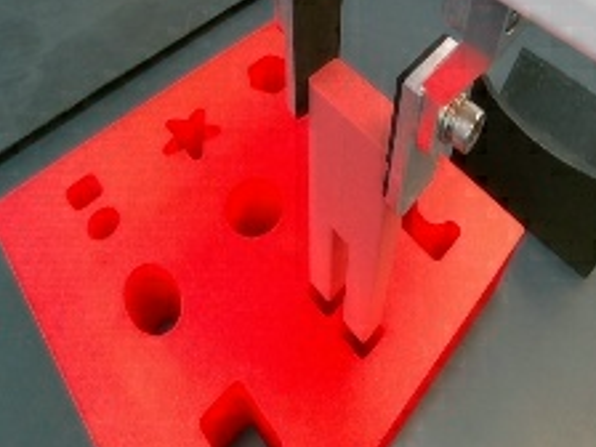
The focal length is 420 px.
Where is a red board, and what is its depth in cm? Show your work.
Position in the image: (160, 264)
Opposite edges: (52, 167), (393, 432)
Span in pixels = sqrt((393 - 52)^2 + (432 - 167)^2) = 432 px
Physical span: about 23.5 cm
Depth = focal length * physical span / span in pixels = 420 * 23.5 / 432 = 22.8 cm
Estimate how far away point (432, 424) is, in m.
0.24
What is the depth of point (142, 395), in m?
0.20
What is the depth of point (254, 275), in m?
0.23
